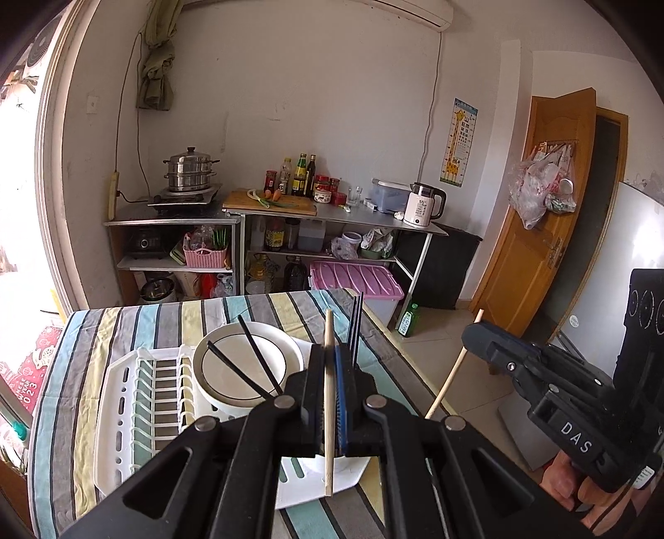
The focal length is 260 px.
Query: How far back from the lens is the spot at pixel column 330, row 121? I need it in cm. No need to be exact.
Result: roughly 130 centimeters
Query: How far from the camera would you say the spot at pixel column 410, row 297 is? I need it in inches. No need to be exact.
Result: roughly 60 inches
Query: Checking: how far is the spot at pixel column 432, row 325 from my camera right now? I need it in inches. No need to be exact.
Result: roughly 70 inches
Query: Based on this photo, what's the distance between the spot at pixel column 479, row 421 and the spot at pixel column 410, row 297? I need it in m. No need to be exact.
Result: roughly 0.87 meters
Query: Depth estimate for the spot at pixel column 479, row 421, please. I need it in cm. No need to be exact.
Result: roughly 106 centimeters
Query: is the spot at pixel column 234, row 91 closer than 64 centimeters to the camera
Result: no
